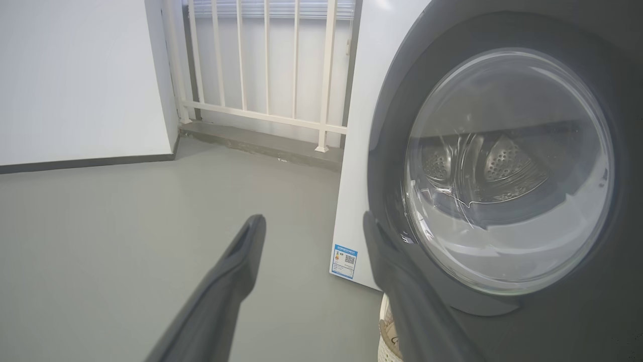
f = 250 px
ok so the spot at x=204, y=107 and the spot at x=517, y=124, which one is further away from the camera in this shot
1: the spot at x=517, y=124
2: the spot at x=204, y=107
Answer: 2: the spot at x=204, y=107
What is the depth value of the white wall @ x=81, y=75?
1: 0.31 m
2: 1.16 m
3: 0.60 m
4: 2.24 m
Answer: 2: 1.16 m
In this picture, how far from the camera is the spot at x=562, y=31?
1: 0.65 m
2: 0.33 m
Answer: 2: 0.33 m
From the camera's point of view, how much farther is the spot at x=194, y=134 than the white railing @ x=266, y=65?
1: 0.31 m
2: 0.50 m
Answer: 1: 0.31 m
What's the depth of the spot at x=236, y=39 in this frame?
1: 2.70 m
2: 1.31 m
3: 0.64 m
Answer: 2: 1.31 m
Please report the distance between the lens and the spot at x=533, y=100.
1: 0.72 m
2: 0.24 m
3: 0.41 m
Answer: 3: 0.41 m
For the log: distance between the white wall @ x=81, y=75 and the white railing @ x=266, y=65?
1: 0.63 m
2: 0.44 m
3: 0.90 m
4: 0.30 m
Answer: 3: 0.90 m
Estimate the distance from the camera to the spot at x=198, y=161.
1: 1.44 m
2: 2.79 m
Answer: 1: 1.44 m
